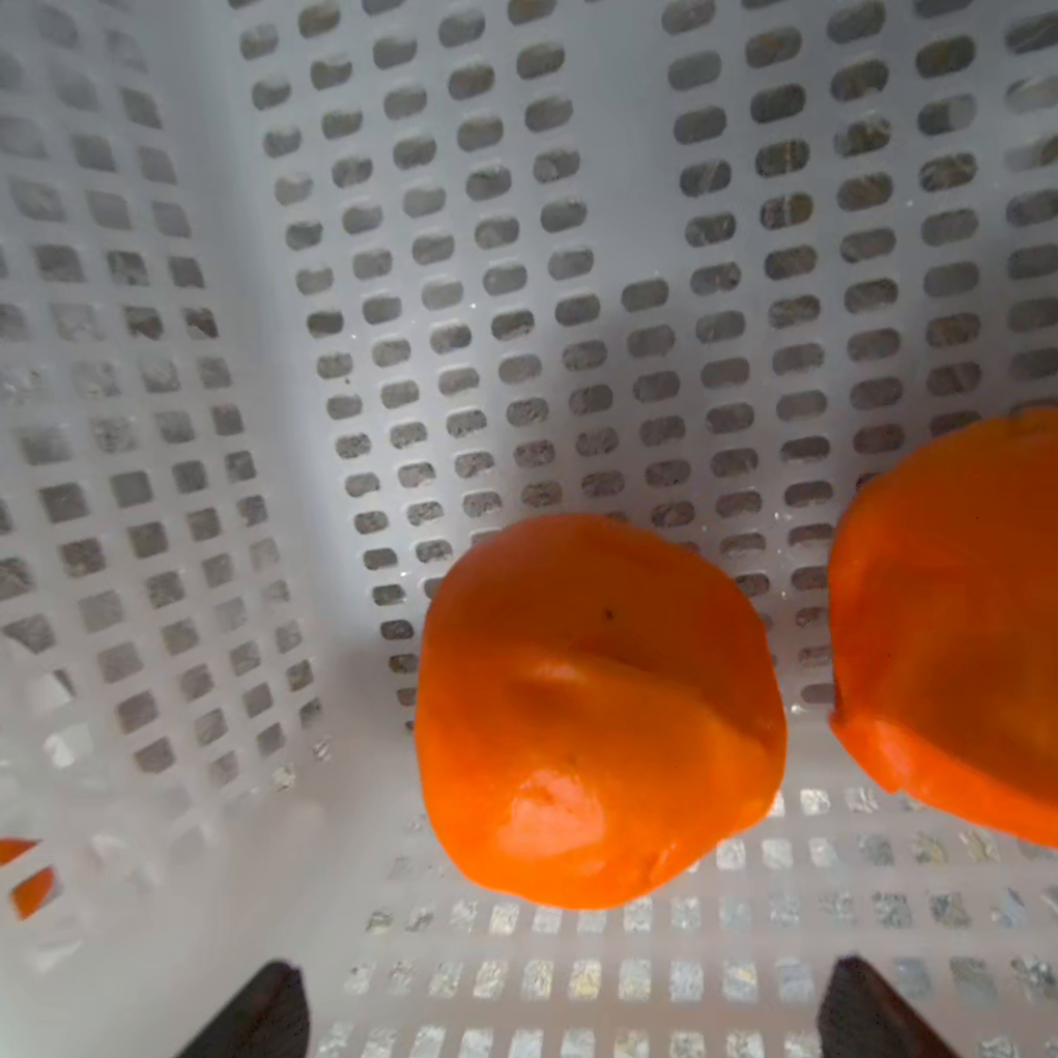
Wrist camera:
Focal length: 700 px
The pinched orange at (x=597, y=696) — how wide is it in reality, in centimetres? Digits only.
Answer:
6.7
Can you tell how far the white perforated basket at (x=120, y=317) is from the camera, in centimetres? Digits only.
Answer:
14.8
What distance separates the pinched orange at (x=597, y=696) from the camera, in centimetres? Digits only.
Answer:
11.5
